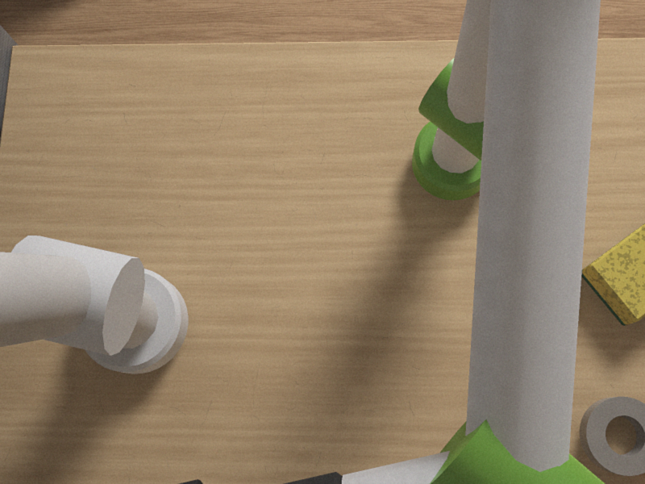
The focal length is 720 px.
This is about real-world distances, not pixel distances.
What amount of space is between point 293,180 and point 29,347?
281 mm

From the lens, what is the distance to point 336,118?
0.682 m

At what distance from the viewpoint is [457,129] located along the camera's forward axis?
0.530 metres

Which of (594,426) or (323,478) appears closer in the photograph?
(323,478)

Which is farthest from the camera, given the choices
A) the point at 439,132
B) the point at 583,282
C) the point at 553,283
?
the point at 583,282

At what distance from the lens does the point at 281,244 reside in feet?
2.149

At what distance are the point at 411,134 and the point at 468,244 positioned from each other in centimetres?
11.8

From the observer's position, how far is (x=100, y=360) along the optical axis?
602 mm

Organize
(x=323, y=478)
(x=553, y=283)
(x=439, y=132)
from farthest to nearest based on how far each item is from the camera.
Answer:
1. (x=439, y=132)
2. (x=323, y=478)
3. (x=553, y=283)

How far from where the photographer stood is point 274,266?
0.650m

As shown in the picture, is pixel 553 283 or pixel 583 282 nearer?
pixel 553 283

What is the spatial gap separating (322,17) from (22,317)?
1.222 metres

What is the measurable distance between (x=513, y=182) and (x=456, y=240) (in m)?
0.372

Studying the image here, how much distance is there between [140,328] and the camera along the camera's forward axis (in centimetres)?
57.1

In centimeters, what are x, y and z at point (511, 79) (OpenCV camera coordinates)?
(7.3, -6.3, 27.9)

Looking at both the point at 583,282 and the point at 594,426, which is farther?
the point at 583,282

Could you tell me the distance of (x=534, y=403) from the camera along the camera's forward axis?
0.282m

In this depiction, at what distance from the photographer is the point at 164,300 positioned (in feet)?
2.007

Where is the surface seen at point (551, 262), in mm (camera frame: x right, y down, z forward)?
(89, 8, 278)

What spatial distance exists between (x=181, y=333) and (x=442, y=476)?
37.3 cm

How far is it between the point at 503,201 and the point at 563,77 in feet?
0.169

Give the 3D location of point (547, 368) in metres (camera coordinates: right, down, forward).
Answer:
(0.088, 0.049, 0.281)

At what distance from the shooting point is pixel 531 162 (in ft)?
0.906
